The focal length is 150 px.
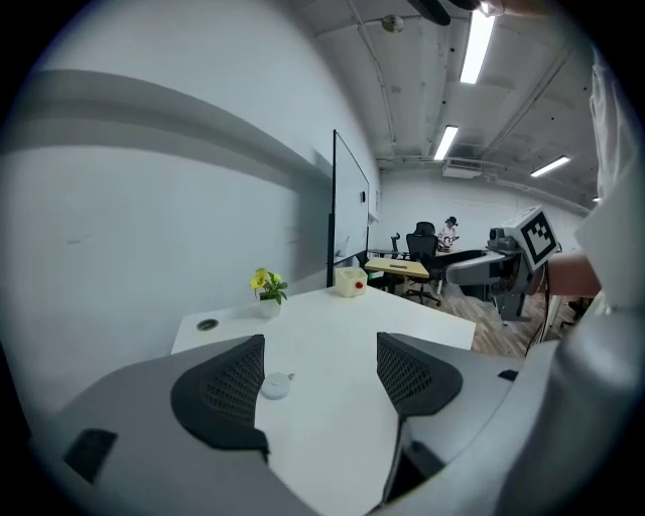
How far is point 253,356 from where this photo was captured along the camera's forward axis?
69mm

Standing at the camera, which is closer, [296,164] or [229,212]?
[229,212]

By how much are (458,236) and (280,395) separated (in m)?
4.739

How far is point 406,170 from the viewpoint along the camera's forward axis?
390.9 cm

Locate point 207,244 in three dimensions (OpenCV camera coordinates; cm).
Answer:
(-48.5, -5.8, 54.6)

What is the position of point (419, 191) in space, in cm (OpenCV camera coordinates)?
(287.7, -195.5, 380.1)

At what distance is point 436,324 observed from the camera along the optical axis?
1.293 ft

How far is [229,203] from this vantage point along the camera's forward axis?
0.617 meters

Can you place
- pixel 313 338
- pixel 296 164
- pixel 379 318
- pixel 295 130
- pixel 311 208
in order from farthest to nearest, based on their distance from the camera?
pixel 311 208 → pixel 296 164 → pixel 295 130 → pixel 379 318 → pixel 313 338

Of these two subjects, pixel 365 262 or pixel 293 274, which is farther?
pixel 365 262

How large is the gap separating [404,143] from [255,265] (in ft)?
13.762

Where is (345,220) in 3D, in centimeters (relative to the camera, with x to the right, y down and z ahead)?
(17.1, -28.3, 109.7)

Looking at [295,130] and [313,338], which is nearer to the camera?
[313,338]

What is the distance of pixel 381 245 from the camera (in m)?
4.343

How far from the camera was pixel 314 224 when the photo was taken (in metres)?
1.321

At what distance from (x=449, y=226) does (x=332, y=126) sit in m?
3.609

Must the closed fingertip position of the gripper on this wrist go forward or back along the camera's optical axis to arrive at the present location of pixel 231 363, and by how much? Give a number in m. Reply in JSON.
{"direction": "back", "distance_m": 0.057}

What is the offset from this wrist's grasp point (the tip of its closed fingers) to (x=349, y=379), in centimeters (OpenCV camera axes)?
(4.3, 17.8, 13.0)

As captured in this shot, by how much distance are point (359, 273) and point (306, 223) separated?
0.691 meters

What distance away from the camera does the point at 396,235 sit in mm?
3869

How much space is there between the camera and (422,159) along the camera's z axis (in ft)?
10.453

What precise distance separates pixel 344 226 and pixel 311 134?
0.701m

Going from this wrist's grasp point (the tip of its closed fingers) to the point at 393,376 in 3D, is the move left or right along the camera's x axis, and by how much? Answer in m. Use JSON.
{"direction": "right", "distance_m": 0.031}

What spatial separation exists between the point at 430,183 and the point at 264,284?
5164 millimetres

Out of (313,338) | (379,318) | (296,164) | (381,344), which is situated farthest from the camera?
(296,164)

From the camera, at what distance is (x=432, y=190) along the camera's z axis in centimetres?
361.8

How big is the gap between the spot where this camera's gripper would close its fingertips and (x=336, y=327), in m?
0.344
